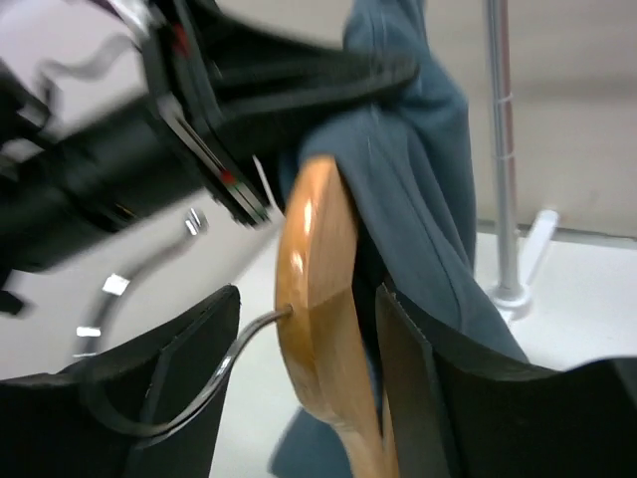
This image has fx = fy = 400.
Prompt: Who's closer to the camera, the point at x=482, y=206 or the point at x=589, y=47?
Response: The point at x=589, y=47

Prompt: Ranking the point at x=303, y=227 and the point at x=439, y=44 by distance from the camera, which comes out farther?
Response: The point at x=439, y=44

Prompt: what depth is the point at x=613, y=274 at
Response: 54.7 centimeters

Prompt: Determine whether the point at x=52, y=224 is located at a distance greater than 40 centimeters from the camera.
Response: No

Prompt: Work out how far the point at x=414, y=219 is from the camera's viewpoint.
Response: 16.0 centimeters

